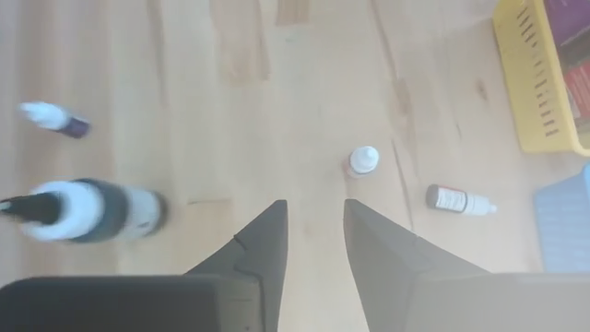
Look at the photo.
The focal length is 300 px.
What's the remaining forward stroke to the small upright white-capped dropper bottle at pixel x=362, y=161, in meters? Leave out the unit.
0.092
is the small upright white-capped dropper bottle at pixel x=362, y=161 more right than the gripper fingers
yes
